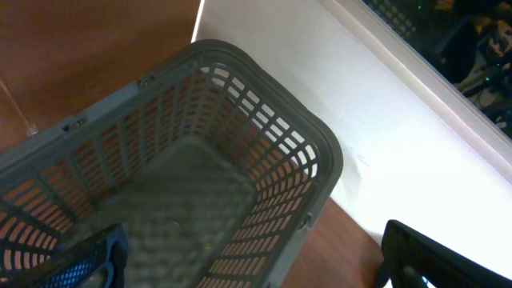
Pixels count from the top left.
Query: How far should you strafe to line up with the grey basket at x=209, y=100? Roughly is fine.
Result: left by 9 centimetres
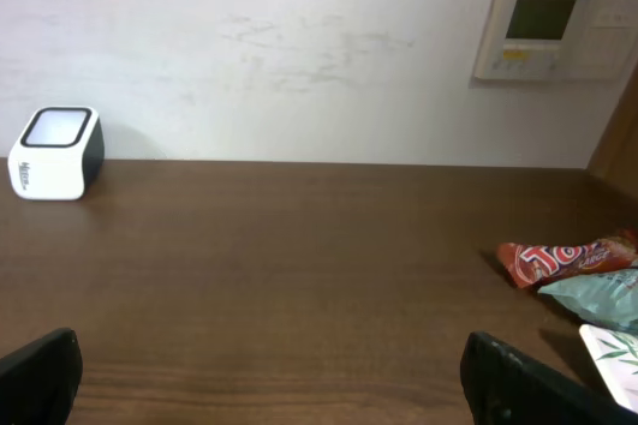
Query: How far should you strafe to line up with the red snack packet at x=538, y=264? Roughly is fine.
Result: right by 25 centimetres
